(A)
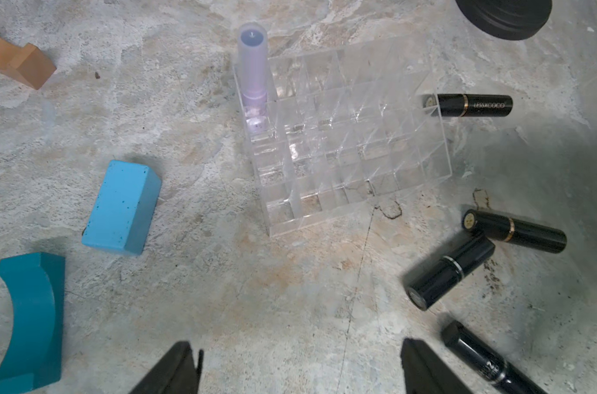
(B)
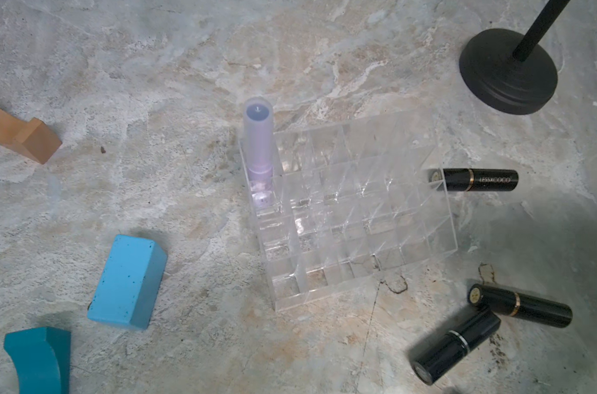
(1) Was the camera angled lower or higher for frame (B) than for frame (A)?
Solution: higher
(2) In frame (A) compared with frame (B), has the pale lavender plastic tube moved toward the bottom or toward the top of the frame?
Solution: toward the top
